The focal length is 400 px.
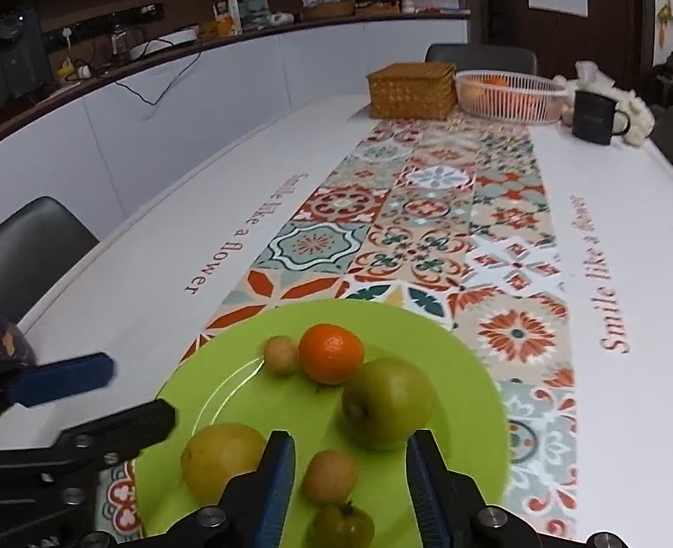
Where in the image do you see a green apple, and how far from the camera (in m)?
(388, 404), 0.186 m

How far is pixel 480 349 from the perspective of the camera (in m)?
0.27

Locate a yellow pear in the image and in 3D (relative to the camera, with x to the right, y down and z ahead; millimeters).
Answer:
(219, 459), at (-57, 87, 169)

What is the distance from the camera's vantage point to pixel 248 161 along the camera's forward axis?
0.68 metres

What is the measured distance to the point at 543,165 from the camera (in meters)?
0.53

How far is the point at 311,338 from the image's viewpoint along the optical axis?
0.785ft

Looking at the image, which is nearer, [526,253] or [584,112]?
[526,253]

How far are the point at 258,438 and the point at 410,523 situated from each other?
0.09m

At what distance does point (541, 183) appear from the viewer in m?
0.47

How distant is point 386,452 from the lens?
0.676 ft

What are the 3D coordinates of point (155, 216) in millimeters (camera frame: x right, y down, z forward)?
(-269, -93, 550)

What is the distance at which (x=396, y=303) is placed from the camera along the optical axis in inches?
12.45

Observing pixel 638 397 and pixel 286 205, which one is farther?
pixel 286 205

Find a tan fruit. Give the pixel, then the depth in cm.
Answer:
[329, 475], 17.6 cm

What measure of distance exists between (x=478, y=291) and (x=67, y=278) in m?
0.50

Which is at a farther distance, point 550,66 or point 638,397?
point 550,66

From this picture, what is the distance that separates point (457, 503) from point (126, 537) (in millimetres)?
216

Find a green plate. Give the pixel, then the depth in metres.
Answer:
[461,382], 0.224 metres

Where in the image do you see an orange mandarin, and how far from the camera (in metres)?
(330, 353), 0.231 metres

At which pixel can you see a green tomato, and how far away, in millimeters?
(343, 530), 153 millimeters

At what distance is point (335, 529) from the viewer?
15.4 centimetres

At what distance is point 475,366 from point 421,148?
466 millimetres

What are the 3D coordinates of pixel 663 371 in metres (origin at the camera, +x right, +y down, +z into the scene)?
(0.246, 0.062, 0.218)
